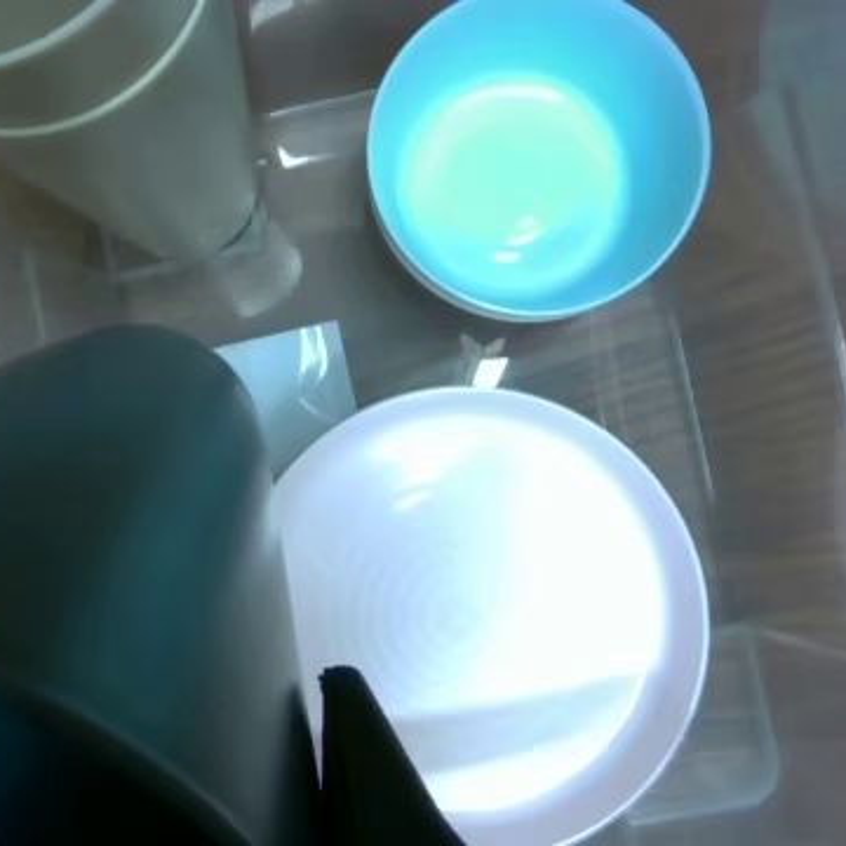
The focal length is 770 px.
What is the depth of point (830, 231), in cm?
23.7
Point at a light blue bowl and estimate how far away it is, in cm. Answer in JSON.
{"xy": [539, 118], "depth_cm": 31.3}
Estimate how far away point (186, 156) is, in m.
0.224
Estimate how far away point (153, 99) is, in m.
0.180
